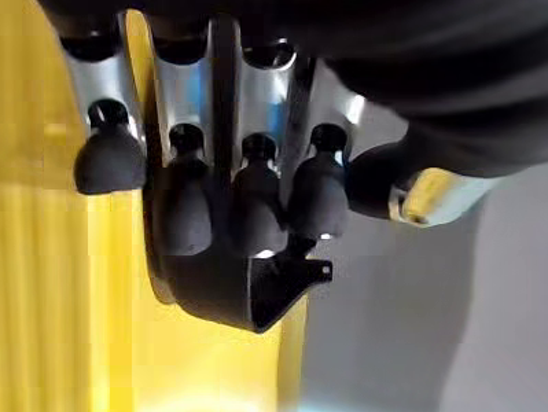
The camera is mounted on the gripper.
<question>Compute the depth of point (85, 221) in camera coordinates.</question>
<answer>Approximately 4.8 in</answer>
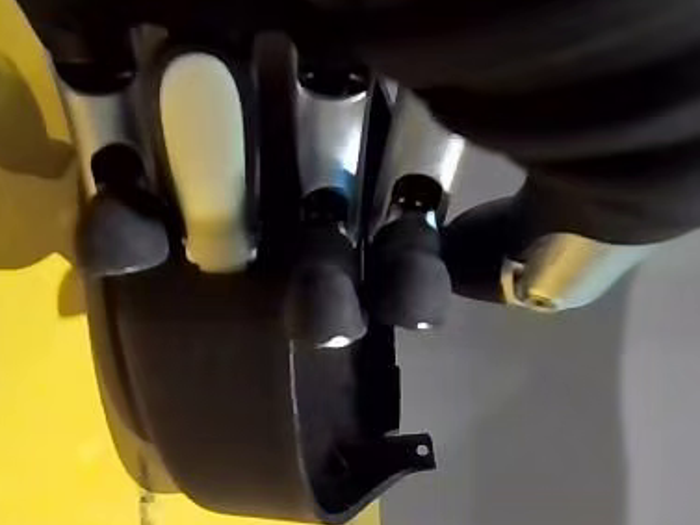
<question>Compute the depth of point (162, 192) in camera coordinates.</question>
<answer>Approximately 3.7 in</answer>
